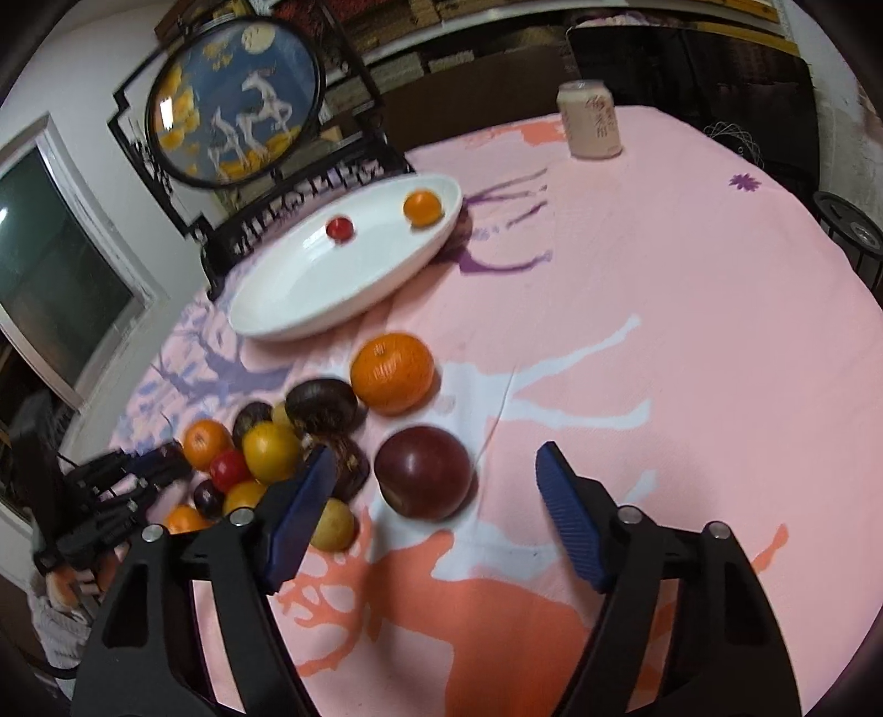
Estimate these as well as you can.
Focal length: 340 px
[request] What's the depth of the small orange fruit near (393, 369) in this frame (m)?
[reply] 0.164
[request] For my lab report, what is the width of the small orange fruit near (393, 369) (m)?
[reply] 0.043
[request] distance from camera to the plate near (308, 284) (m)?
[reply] 0.325
